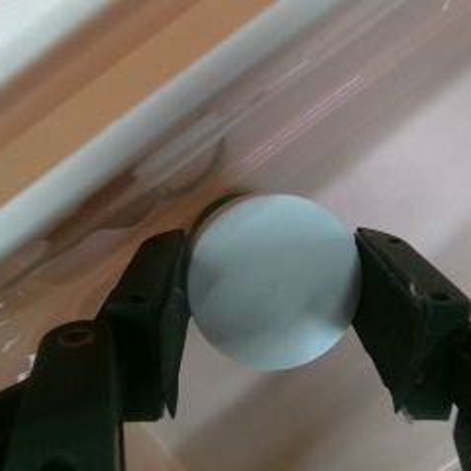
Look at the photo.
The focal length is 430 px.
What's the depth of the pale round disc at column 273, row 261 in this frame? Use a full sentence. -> Seen from the camera, the pale round disc at column 273, row 261 lies at a depth of 9.3 cm.
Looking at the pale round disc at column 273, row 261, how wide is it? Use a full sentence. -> Edge to edge, the pale round disc at column 273, row 261 spans 3.8 cm.
